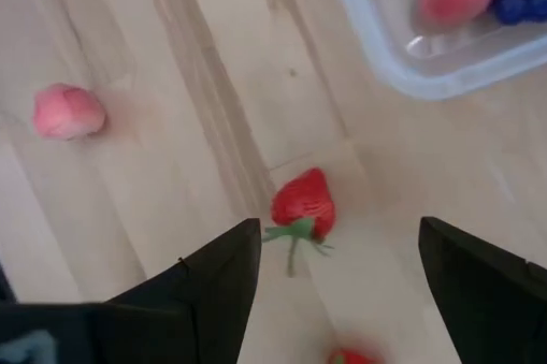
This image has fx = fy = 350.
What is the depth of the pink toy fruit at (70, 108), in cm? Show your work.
True size: about 2.8 cm
Endpoints: (70, 85), (70, 139)
Size in pixels = 139 - 85 = 54 px
Depth = focal length * true size / size in pixels = 350 * 2.8 / 54 = 18.1 cm
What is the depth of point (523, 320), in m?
0.061
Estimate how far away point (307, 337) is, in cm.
19.3
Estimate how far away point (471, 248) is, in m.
0.080
